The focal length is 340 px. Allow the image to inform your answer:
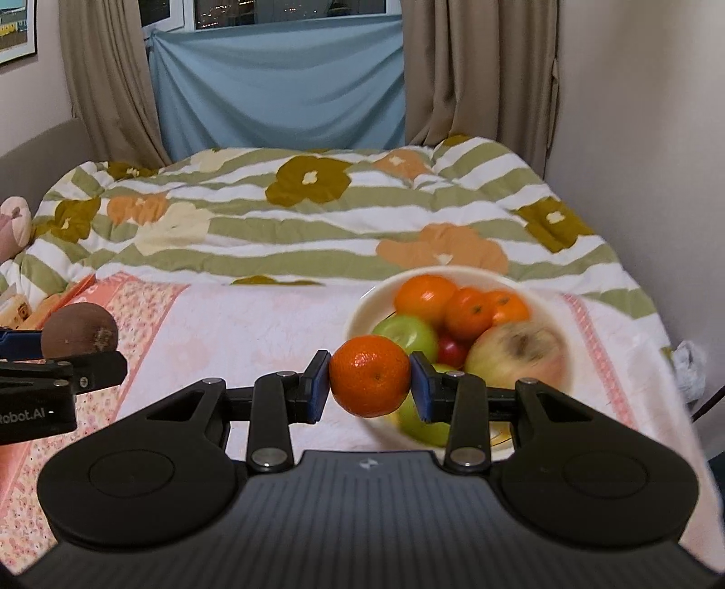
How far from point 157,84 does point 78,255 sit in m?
0.947

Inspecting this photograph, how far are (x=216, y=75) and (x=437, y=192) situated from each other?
1.137 m

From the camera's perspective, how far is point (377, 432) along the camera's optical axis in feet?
0.757

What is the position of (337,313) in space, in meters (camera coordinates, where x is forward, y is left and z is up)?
(0.330, 0.030, -0.031)

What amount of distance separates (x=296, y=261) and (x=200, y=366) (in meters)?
0.438

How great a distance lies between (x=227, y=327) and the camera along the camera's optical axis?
0.315 meters

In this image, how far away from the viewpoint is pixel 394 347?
0.133 meters

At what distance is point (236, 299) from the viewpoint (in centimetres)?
34.9

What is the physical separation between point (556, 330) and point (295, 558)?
29.5 centimetres

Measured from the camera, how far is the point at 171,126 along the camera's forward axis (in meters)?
1.286

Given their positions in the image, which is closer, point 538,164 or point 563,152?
point 563,152

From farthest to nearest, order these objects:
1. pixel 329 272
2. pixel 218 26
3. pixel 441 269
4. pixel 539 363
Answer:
pixel 218 26, pixel 329 272, pixel 441 269, pixel 539 363

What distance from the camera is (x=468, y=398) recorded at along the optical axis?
0.083 meters

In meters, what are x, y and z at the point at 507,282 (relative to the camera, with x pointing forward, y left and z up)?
(0.313, -0.137, -0.001)

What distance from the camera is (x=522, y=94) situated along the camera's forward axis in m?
1.119

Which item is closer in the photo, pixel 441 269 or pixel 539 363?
pixel 539 363

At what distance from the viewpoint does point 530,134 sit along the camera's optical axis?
1.214m
